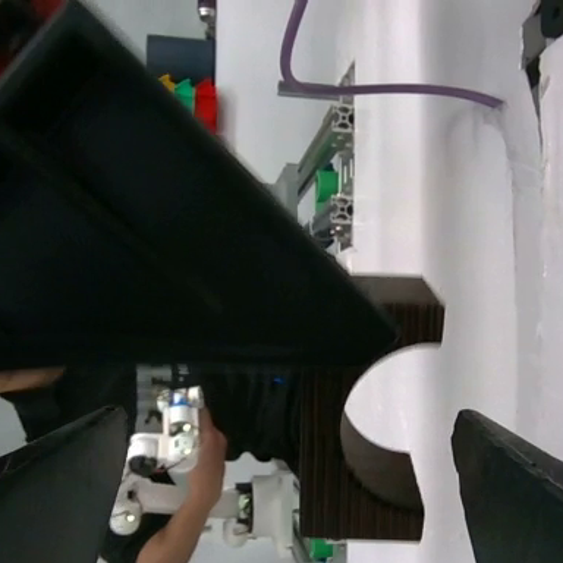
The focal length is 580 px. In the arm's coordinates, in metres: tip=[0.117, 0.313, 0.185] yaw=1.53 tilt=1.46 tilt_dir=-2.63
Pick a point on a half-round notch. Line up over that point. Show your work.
Half-round notch: pixel (342, 500)
Spot straight below the gripper: right of the picture
Offset right in the picture ~ 0.015 m, after correcting for the viewing angle (in raw pixels, the point is left of the landing spot)
Offset up in the picture ~ -0.019 m
Picture right, in the arm's axes = (cos(yaw), sin(yaw)) = (cos(1.53), sin(1.53)) = (0.041, 0.999)
Picture up, in the arm's axes = (-sin(yaw), cos(yaw)) = (-0.999, 0.041)
Move = offset right * picture right + offset up * picture up = 0.015 * (0.041, 0.999) + (-0.019) * (-0.999, 0.041) = (0.020, 0.014) m
Goal = tip + move = (0.117, 0.313) + (0.020, 0.014) = (0.137, 0.327) m
Distance to move = sqrt(0.020**2 + 0.014**2) = 0.024 m
Already lined up (within 0.02 m)? 0.024 >= 0.02, so no
